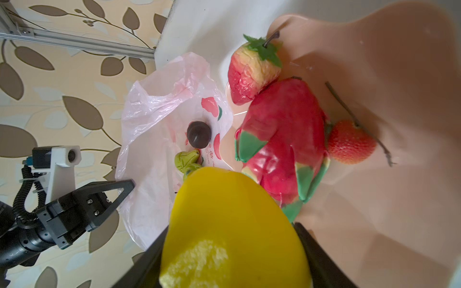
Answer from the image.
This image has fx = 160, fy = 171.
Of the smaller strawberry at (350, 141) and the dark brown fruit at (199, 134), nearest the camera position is the smaller strawberry.
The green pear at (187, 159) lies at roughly 18 in from the camera.
